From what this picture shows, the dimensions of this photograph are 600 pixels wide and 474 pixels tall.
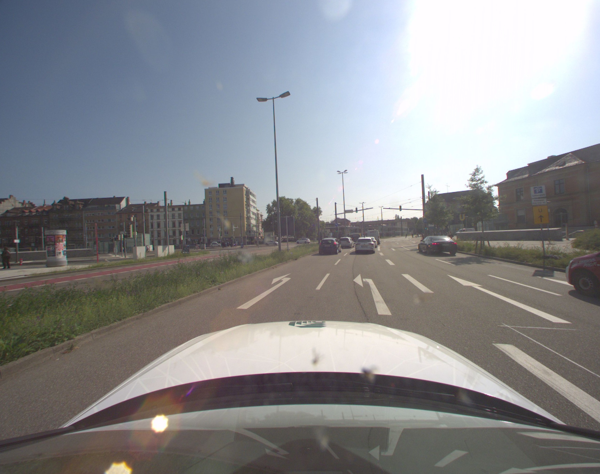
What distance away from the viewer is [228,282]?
752cm

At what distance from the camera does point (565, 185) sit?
3668cm

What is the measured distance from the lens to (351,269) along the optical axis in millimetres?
10669

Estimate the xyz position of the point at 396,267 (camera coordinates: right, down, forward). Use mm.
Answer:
(4467, 1518, 10832)

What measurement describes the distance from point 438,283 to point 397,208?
103 feet

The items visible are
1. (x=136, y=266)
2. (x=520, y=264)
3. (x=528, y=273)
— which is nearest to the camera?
(x=528, y=273)

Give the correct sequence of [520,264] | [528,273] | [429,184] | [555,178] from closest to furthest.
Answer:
1. [528,273]
2. [520,264]
3. [429,184]
4. [555,178]

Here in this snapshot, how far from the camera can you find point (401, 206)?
35.6 metres

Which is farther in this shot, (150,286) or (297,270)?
(297,270)

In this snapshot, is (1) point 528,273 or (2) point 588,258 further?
(1) point 528,273

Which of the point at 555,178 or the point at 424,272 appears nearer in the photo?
the point at 424,272

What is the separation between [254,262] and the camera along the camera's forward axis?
1094cm

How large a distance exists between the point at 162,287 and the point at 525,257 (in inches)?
611

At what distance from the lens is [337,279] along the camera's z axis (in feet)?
26.5

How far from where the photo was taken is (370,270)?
994cm

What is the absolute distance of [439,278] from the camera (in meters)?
7.83

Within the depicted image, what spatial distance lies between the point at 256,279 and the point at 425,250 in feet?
52.1

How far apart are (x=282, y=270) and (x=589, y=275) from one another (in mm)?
9522

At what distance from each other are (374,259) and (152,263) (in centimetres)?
1690

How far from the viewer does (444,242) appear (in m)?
16.2

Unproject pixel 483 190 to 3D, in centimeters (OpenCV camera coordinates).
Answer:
(1209, -303, 1514)

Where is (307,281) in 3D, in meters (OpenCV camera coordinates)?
(0.10, 1.60, 7.97)

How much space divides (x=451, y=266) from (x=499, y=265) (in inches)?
84.3
